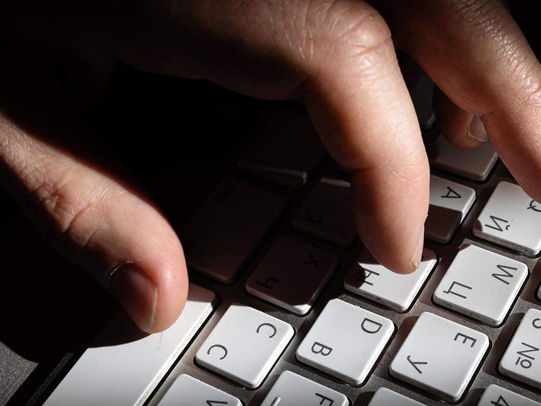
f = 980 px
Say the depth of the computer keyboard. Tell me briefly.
17.9 centimeters or so.
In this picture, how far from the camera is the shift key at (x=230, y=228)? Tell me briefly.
Looks like 19.9 centimeters.
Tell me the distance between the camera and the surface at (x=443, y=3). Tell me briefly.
19.4 centimeters or so.
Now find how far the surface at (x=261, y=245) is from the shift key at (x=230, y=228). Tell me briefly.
Roughly 0.7 centimeters.
